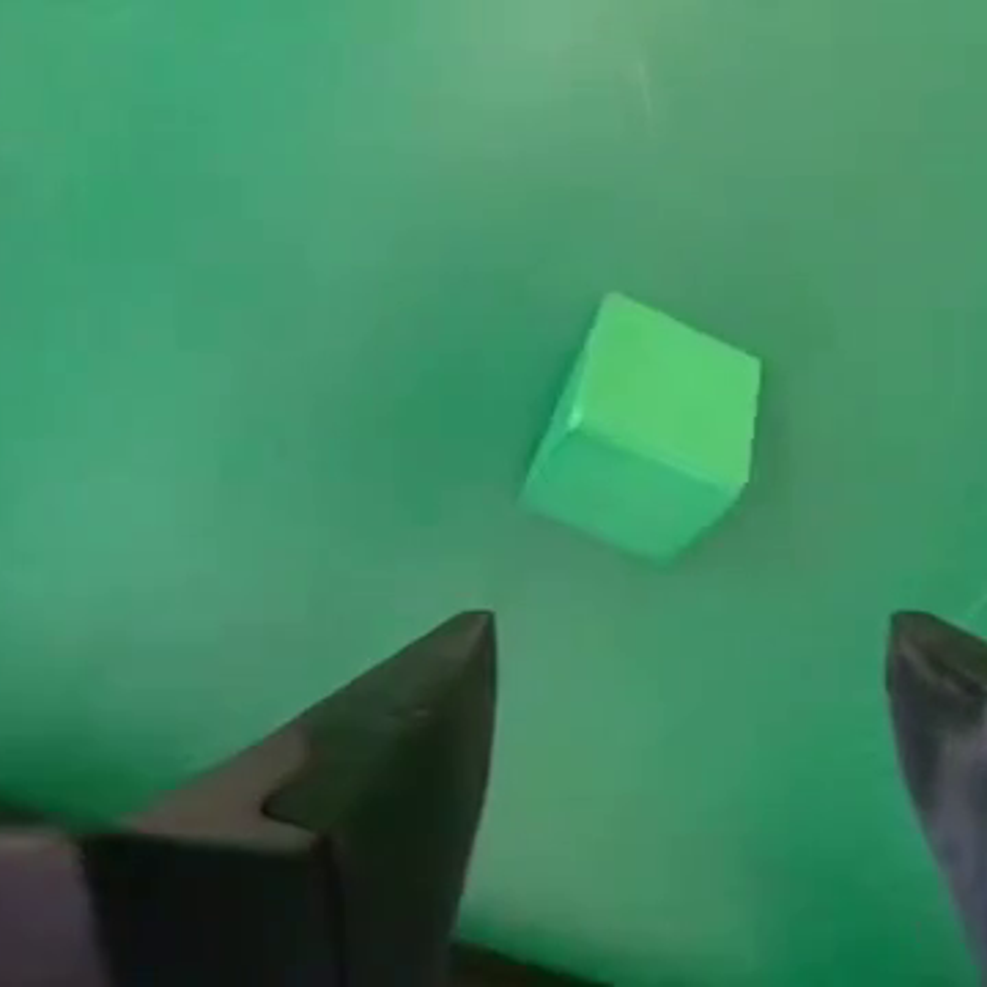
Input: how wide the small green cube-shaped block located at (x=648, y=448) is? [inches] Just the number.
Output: 1.4
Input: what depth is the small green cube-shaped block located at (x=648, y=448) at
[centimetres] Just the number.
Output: 15.2
